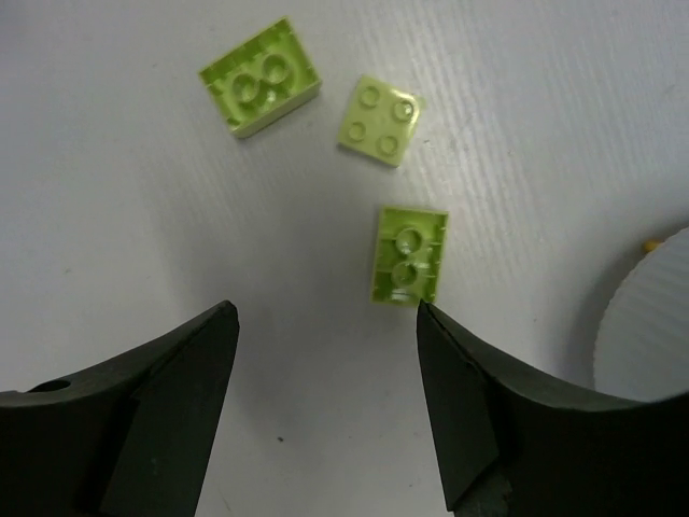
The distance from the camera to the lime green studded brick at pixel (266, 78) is 18.6 centimetres.
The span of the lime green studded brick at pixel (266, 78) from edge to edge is 4.6 centimetres.
